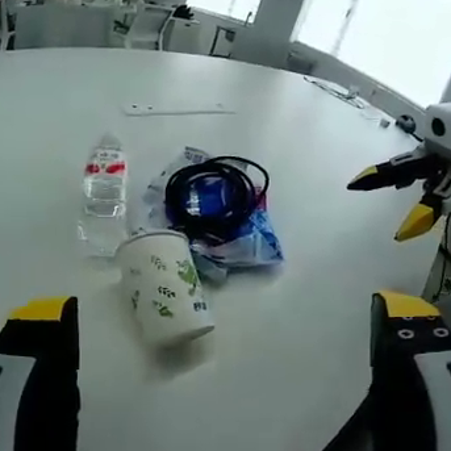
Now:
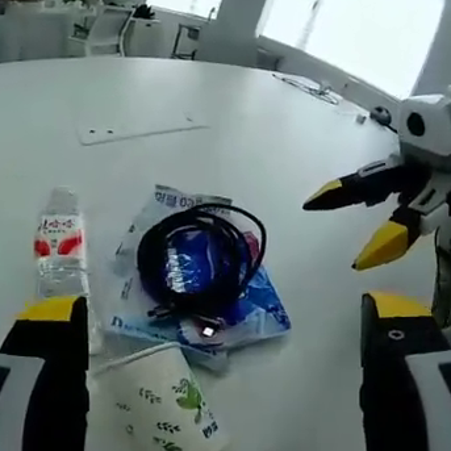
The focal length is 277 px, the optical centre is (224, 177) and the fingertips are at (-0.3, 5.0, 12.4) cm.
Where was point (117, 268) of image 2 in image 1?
[147, 198]
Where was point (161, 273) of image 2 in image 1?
[182, 202]
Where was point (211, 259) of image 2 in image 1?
[223, 197]
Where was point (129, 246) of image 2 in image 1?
[159, 184]
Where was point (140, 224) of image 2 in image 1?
[169, 170]
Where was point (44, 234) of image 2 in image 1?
[95, 160]
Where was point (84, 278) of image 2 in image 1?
[119, 205]
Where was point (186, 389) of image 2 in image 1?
[186, 268]
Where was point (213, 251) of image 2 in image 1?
[226, 192]
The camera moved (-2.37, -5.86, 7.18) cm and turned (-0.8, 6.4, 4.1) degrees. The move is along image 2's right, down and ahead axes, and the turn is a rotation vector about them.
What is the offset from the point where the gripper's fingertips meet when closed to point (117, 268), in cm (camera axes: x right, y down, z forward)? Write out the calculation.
In image 1: (147, 198)
Lens distortion: too large to triangulate
Estimated depth ≈ 24.0 cm
Right of the camera ≈ -10.2 cm
Down from the camera ≈ 8.7 cm
Offset = (right, down, depth) − fingertips = (-10.2, 8.7, 24.0) − (-0.3, 5.0, 12.4) = (-9.9, 3.7, 11.6) cm
Would the fingertips close on that exact spot? no
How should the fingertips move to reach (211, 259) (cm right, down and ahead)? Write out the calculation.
In image 1: (223, 197)
Lens distortion: small
Without the rotation = (223, 197) rotated by (0.8, -6.4, -4.1) degrees = (193, 194)
Parallax in y = 194 − 259 = -65 px
Pixels from centre = 194 − 177 = 17 px
Depth = (focal length × move down − pixels from centre × move ahead) / parallax = (277 × (-5.86) − 17 × 7.18) / (-65) = (-1623.22 − 122.06) / (-65) = -1745.28 / (-65) = 26.9 cm
Right of the camera ≈ -1.4 cm
Down from the camera ≈ 8.2 cm
Offset = (right, down, depth) − fingertips = (-1.4, 8.2, 26.9) − (-0.3, 5.0, 12.4) = (-1.1, 3.2, 14.5) cm
Would the fingertips close on that exact spot? no
